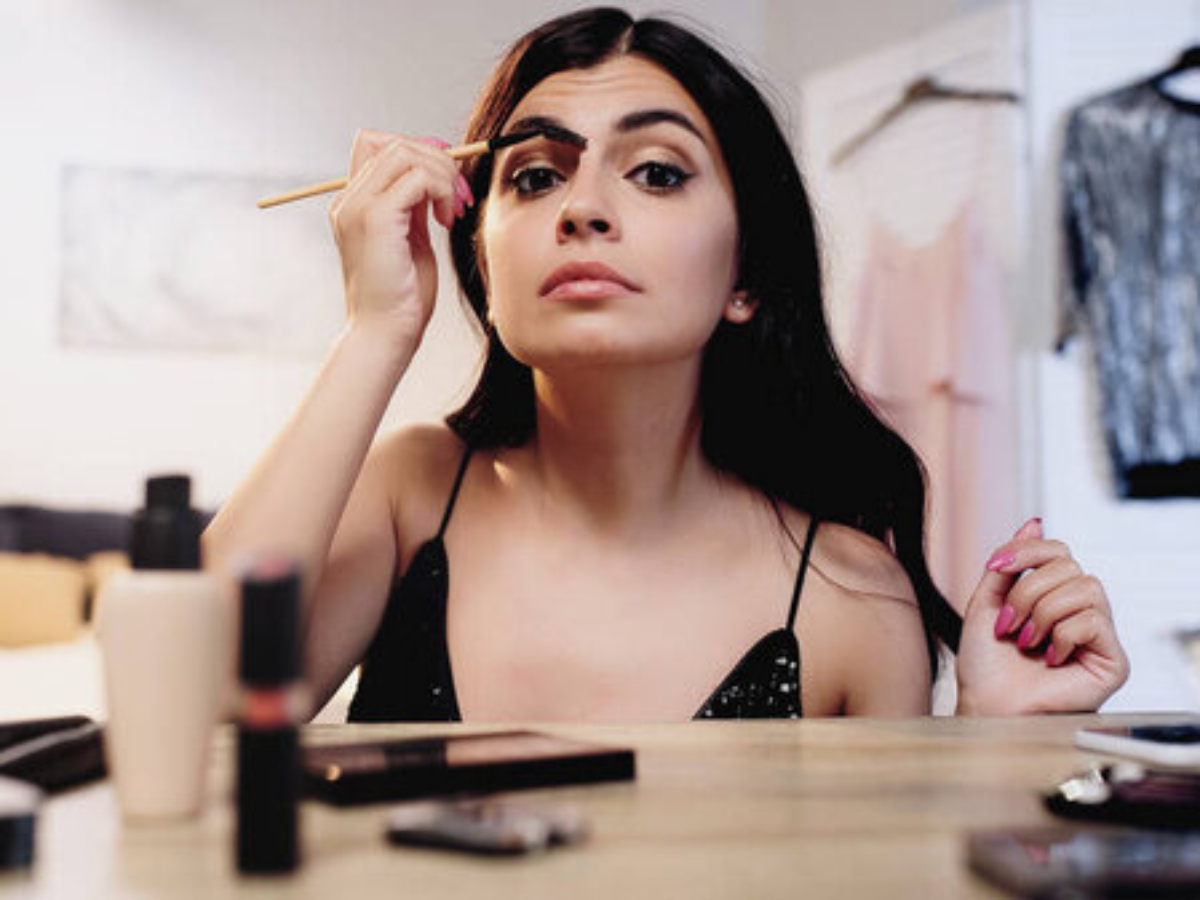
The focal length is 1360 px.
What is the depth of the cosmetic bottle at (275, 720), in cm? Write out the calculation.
Opposite edges: (271, 563), (267, 876)
True span ~ 10.4 cm
Apparent span = sqrt((271 - 267)**2 + (876 - 563)**2) = 313 px
Distance = focal length * true span / apparent span = 1360 * 10.4 / 313 = 45.2 cm
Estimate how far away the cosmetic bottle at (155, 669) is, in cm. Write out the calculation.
Opposite edges: (163, 474), (163, 823)
True span ~ 14.8 cm
Apparent span = 823 - 474 = 349 px
Distance = focal length * true span / apparent span = 1360 * 14.8 / 349 = 57.7 cm
